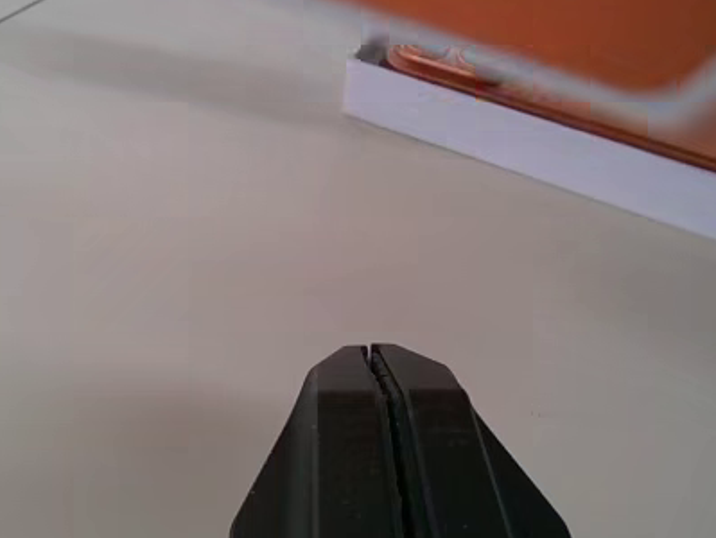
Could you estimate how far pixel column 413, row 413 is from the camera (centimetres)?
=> Looks like 7.3 cm.
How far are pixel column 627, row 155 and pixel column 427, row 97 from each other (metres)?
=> About 0.064 m apart.
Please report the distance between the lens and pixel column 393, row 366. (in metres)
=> Looks like 0.085 m.
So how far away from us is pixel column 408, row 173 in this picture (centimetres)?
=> Pixel column 408, row 173 sits about 23.6 cm away.
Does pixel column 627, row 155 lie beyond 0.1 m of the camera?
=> Yes
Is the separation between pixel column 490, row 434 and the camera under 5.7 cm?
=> No
